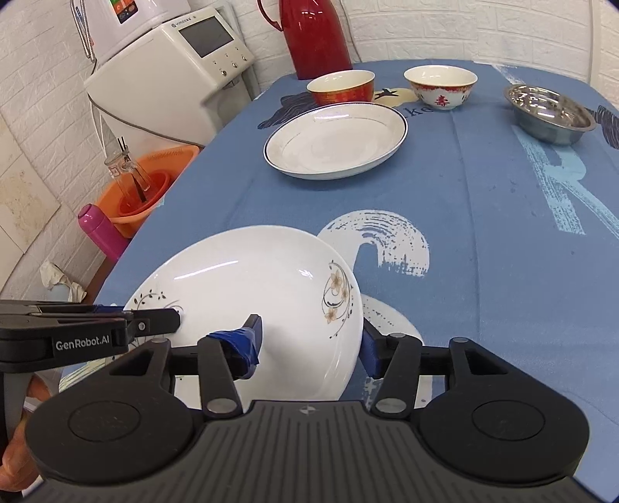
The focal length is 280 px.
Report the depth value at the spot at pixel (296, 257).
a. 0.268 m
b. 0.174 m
b.
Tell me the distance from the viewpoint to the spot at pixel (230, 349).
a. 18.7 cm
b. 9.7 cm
b.
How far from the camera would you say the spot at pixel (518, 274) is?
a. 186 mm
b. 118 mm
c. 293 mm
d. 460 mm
a.
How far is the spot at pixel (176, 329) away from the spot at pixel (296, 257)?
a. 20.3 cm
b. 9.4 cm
b.
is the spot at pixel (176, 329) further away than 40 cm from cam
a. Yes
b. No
b.
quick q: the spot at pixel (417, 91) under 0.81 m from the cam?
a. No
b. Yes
b.
